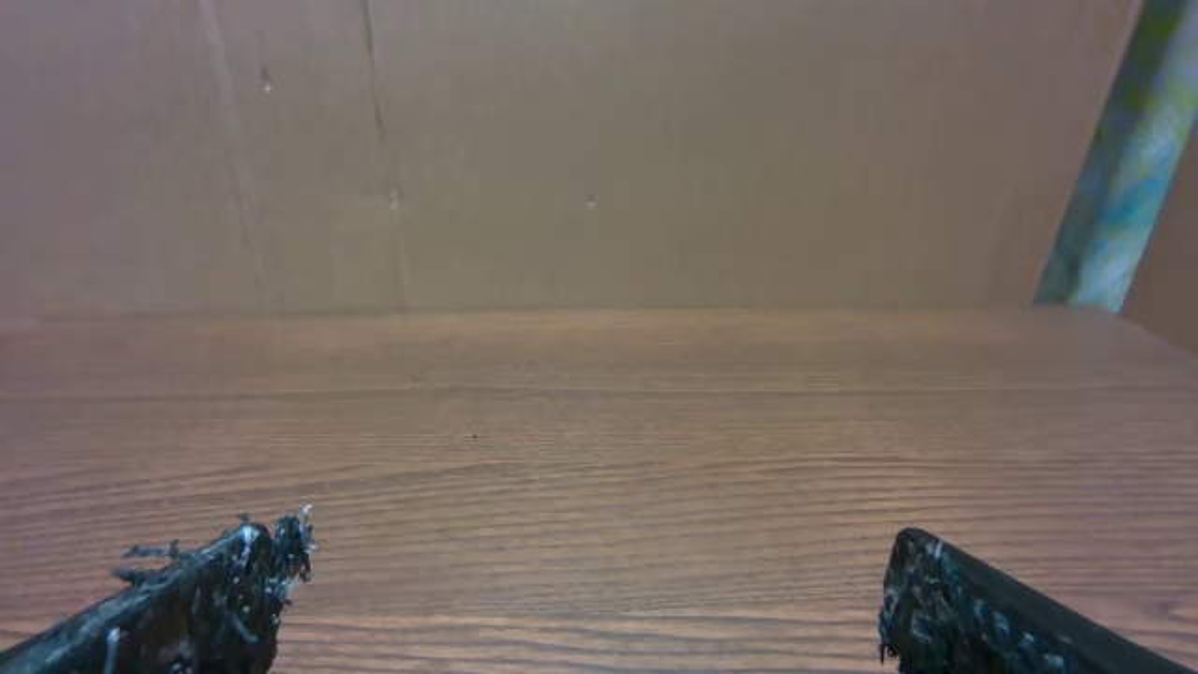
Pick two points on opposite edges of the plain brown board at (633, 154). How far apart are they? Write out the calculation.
Real size ≈ 66.6 cm
Opposite edges: (390, 154), (1082, 154)
Apparent size = 1082 - 390 = 692 px
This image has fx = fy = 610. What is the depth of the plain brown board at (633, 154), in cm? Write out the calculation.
Depth = focal length * real size / apparent size = 610 * 66.6 / 692 = 58.7 cm
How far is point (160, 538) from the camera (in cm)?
34.7
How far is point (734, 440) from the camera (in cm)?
43.0
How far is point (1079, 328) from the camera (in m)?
0.599
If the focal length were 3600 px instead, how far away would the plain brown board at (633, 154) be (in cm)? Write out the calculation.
Depth = focal length * real size / apparent size = 3600 * 66.6 / 692 = 346.5 cm
